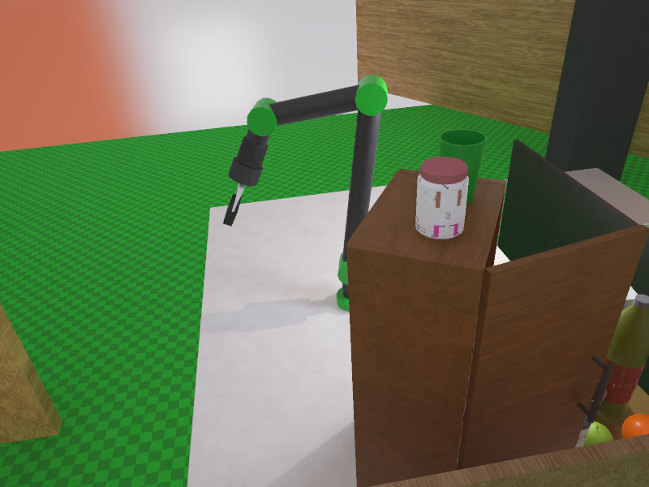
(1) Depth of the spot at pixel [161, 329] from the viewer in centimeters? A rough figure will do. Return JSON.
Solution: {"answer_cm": 261}
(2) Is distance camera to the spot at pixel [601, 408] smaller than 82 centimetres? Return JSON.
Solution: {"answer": false}
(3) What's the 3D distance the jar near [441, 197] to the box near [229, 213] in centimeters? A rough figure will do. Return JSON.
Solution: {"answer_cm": 82}
